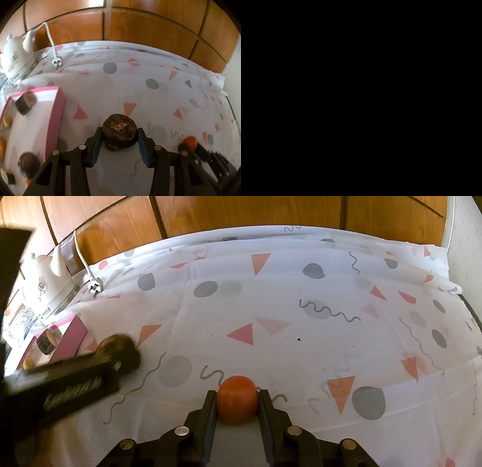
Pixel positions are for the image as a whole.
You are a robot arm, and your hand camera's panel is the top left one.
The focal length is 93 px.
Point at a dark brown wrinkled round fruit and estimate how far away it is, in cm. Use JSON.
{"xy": [119, 134], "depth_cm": 10.0}
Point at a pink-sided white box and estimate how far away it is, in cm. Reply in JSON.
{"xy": [49, 120], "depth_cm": 8.9}
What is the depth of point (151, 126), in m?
0.14
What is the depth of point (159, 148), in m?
0.07
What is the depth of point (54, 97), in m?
0.11
